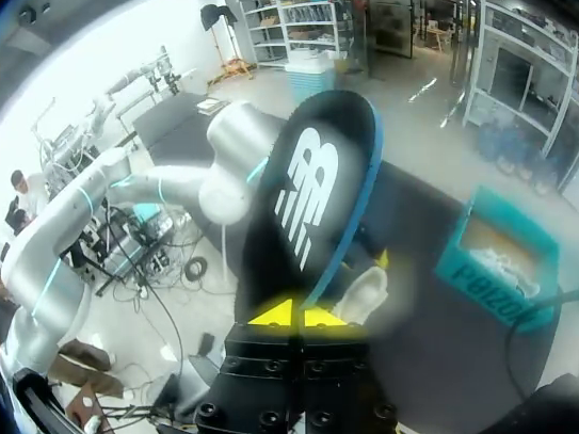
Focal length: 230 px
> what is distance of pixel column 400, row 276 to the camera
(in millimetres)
565 millimetres
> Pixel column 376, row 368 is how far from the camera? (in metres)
0.438 metres
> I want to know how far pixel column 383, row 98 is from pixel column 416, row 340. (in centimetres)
309.1 centimetres
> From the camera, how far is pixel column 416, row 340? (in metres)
0.452 metres
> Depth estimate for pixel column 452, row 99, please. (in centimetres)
244.6 centimetres
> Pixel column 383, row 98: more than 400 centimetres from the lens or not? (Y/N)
N
